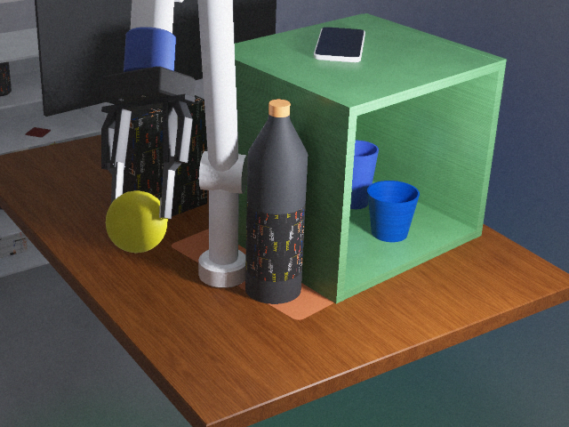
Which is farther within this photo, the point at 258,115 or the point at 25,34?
the point at 25,34

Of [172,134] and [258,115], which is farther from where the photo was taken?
[258,115]

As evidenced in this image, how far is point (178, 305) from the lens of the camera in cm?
153.3

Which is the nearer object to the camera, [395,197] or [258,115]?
[258,115]

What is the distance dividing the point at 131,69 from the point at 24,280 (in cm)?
223.2

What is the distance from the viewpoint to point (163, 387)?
1380 mm

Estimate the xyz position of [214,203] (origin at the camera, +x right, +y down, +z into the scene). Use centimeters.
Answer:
(-10.6, -1.6, 153.0)

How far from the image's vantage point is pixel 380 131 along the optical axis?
1.859m

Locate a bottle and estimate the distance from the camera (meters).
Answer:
(276, 209), 1.470 meters

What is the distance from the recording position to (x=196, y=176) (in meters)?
1.794

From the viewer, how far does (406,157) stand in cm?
182.6

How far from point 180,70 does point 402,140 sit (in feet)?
1.458

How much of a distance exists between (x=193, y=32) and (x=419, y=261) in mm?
644

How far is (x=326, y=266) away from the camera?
154.3cm

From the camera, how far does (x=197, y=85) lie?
2.933 meters

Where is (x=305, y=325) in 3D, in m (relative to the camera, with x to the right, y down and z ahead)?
(0.031, 0.166, 1.497)

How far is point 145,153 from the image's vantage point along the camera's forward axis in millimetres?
1692

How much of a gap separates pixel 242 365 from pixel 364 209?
1.638 feet
